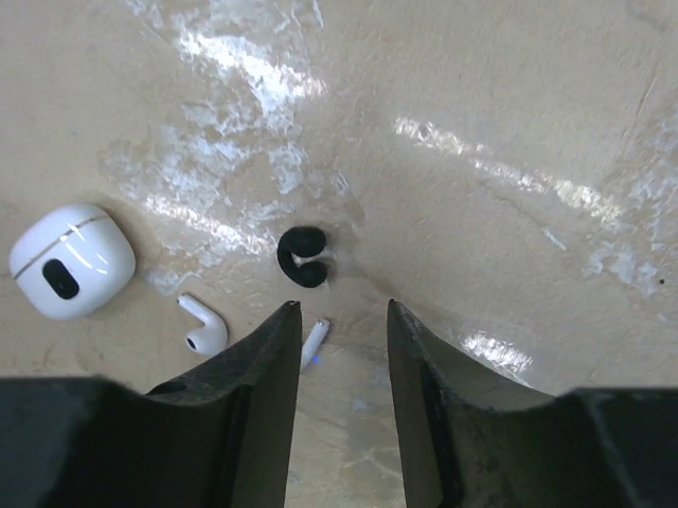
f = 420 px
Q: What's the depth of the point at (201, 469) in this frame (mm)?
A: Around 57 mm
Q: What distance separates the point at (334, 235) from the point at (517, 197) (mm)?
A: Around 77 mm
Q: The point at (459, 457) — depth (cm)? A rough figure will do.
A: Around 6 cm
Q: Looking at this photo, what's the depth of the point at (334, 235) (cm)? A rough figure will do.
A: Around 18 cm
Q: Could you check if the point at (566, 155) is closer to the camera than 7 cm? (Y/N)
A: N
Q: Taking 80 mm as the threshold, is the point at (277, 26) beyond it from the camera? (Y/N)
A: Y
